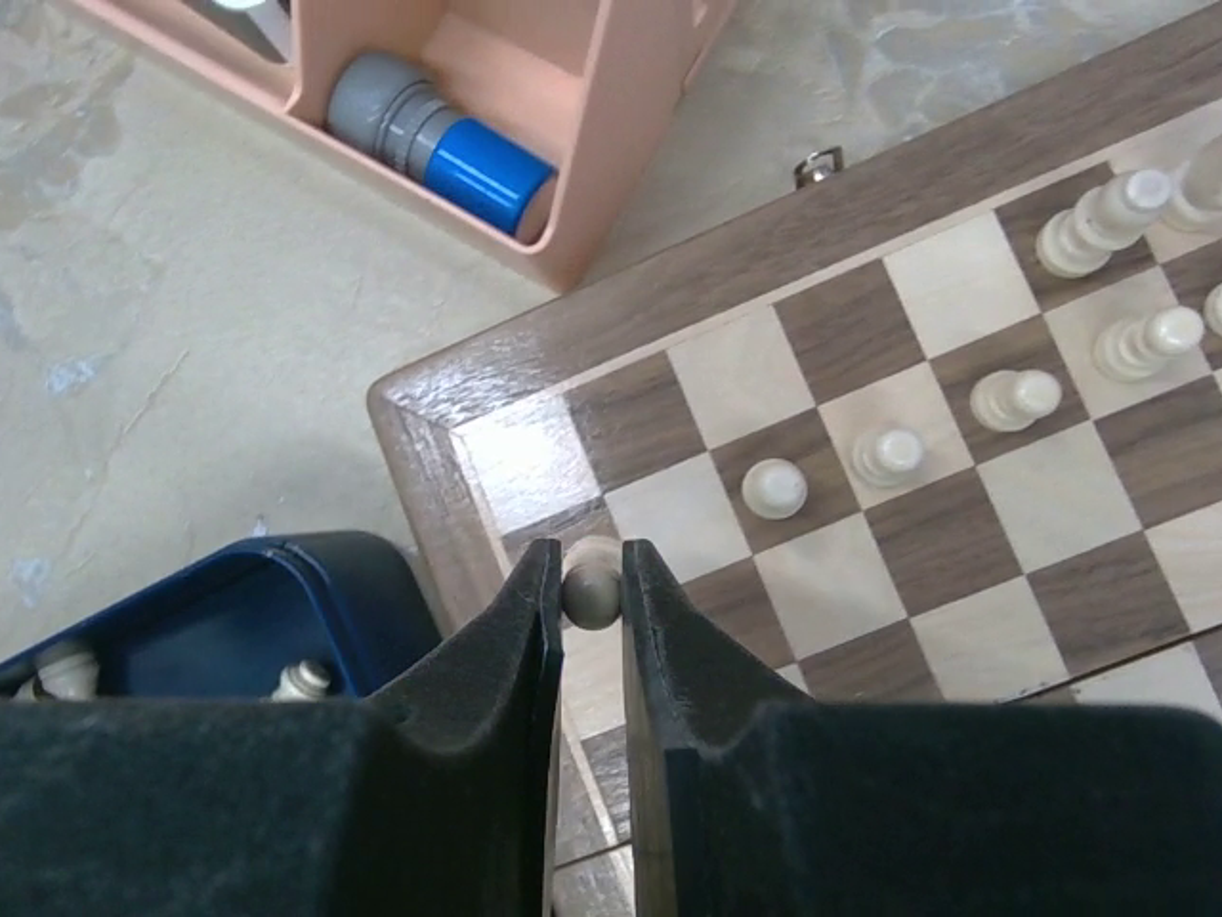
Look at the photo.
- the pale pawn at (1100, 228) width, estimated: 0.015 m
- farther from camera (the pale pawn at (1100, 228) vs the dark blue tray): The dark blue tray
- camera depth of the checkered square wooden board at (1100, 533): 0.206 m
